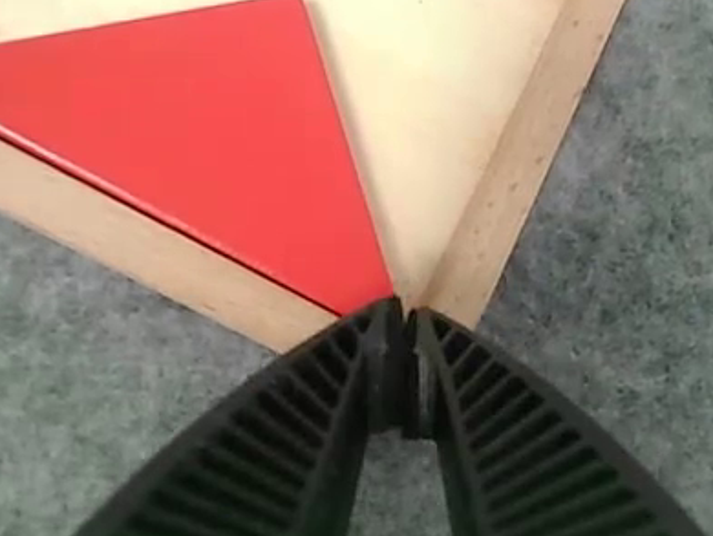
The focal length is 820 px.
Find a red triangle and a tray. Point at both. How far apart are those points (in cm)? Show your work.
Red triangle: pixel (180, 121), depth ≈ 14.5 cm
Tray: pixel (553, 121), depth ≈ 17.1 cm
Difference across the image ≈ 6.8 cm
Depth difference = 17.1 − 14.5 = 2.6 cm
Distance = √(difference across the image² + depth difference²) = √(6.8² + 2.6²) = 7.3 cm
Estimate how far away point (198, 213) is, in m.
0.144
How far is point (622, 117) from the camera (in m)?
0.182
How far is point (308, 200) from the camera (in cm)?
15.1
